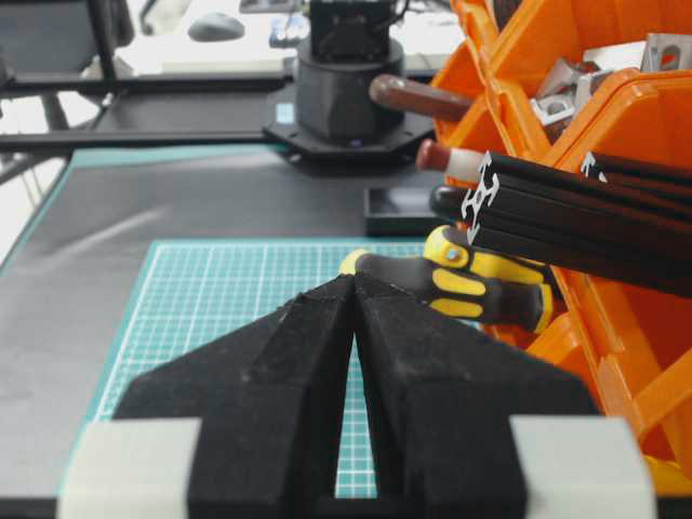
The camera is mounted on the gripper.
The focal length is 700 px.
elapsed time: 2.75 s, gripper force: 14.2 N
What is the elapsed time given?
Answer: 2.75 s
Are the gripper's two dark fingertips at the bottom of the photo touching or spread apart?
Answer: The fingertips are closed together, or very nearly so.
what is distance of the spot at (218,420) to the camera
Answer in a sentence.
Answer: As far as I can tell, the spot at (218,420) is 7.8 cm from the camera.
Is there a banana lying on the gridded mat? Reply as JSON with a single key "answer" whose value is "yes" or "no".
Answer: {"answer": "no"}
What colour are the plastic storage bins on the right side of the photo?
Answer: Orange
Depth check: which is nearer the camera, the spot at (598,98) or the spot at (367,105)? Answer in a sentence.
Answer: The spot at (598,98) and the spot at (367,105) differ in depth, and the closer of them is the spot at (598,98).
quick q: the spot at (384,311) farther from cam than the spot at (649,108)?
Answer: no
